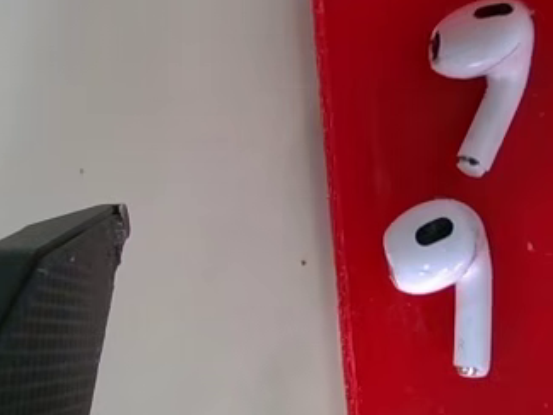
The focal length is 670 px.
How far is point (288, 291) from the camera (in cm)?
13.9
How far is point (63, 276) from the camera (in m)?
0.078
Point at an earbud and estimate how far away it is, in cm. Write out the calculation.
Position in the image: (485, 38)
Opposite edges: (481, 2), (481, 176)
Span in pixels = 176 - 2 = 174 px
Real span ≈ 3.7 cm
Depth = focal length * real span / span in pixels = 670 * 3.7 / 174 = 14.2 cm
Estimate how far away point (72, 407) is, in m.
0.079
